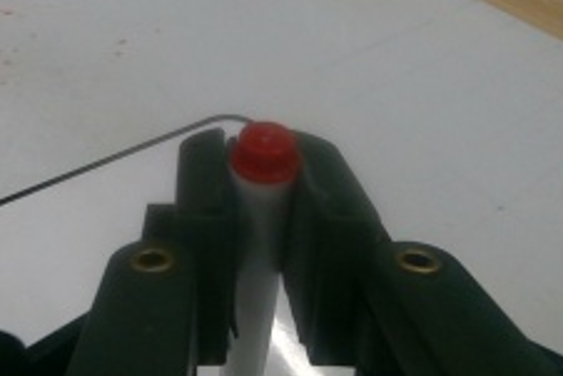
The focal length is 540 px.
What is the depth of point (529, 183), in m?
0.25
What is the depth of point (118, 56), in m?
0.31
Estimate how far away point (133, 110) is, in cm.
27.5
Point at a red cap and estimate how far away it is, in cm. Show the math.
Position in the image: (265, 158)
Opposite edges: (232, 153), (297, 153)
Apparent span = 297 - 232 = 65 px
Real span ≈ 1.1 cm
Depth = focal length · real span / apparent span = 540 · 1.1 / 65 = 9.1 cm
